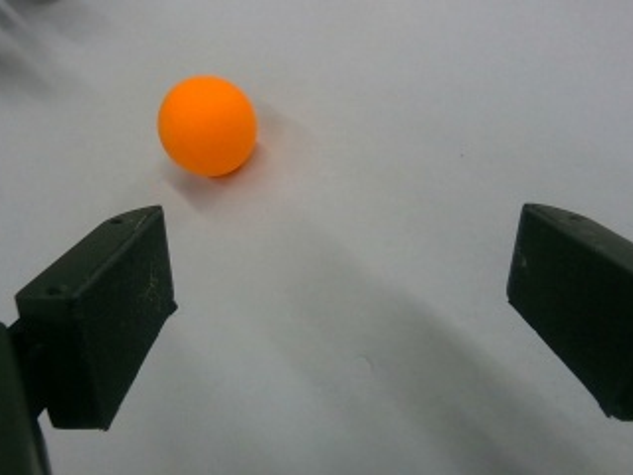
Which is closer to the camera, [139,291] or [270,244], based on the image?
[139,291]

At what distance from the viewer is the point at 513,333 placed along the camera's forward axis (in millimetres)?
128

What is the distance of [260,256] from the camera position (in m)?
0.162

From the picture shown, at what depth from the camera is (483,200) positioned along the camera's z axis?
154 mm

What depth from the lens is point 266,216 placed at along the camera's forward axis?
171mm

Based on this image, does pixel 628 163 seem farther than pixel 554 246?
Yes

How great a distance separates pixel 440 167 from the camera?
165 millimetres

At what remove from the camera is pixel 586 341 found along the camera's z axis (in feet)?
0.259

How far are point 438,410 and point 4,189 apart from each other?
0.748 ft

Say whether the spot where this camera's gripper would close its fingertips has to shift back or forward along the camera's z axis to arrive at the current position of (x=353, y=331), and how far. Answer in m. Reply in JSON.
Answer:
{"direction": "forward", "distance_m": 0.027}

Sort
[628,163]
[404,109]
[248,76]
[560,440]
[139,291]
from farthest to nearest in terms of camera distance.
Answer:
1. [248,76]
2. [404,109]
3. [628,163]
4. [560,440]
5. [139,291]

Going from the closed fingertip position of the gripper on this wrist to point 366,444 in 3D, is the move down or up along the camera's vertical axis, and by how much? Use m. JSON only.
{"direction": "down", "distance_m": 0.050}

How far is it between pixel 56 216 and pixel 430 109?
0.176 m

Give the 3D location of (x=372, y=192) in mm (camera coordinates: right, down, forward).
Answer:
(22, -17, 166)

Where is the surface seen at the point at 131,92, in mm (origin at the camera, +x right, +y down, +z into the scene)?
(-102, -80, 234)

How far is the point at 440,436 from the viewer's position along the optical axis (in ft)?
0.389

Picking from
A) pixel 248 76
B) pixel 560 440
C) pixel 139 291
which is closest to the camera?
pixel 139 291

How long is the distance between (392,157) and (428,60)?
0.059m

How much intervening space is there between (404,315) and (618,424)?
6.1 cm

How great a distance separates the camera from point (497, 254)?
0.142 meters

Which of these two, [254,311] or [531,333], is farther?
[254,311]

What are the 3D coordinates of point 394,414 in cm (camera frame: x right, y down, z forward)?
(2.3, 5.1, 12.4)

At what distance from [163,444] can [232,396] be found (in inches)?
1.02

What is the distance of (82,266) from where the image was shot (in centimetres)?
7.4

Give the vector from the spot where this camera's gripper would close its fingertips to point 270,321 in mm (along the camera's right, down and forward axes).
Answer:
(-23, 20, 35)

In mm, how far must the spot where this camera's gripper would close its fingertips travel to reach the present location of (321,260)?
43

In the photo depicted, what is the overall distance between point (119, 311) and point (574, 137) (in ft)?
0.533
